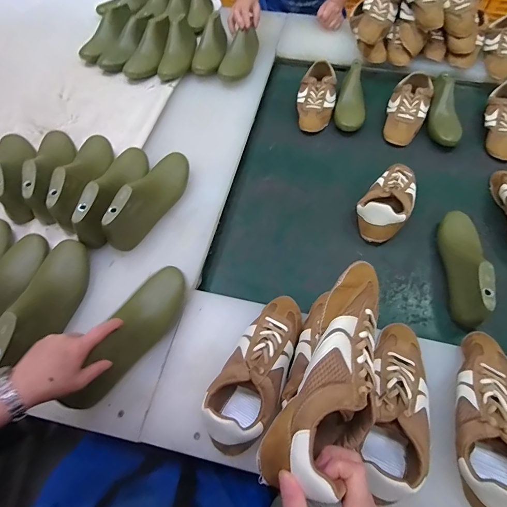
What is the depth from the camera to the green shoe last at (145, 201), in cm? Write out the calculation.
Edge pixels: (185, 156), (107, 242)
Physical span parallel to the image plane ≈ 22.8 cm
Span in the image = √((185 - 107)² + (242 - 156)²) = 116 px
Focal length ≈ 320 px
Distance from the camera = focal length × physical span / span in the image = 320 × 22.8 / 116 = 62.9 cm
